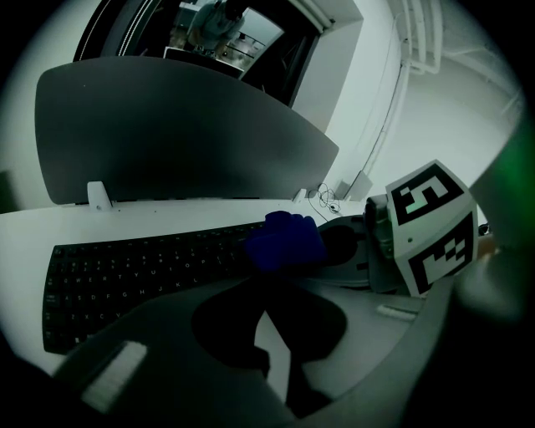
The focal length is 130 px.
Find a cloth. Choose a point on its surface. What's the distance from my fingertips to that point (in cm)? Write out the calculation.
Where the fingertips would meet: pixel (273, 269), depth ≈ 11.0 cm
Cloth: pixel (284, 239), depth ≈ 12.1 cm
Ahead = object depth - fingertip depth = 12.1 - 11.0 = 1.1 cm
Right of the fingertips ≈ 1.1 cm
Down from the fingertips ≈ -2.6 cm
Straight-line distance = sqrt(ahead^2 + right^2 + down^2) = sqrt(1.1^2 + 1.1^2 + (-2.6)^2) = 3.0 cm
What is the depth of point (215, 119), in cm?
18.1
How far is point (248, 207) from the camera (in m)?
0.325
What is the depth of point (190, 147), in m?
0.190
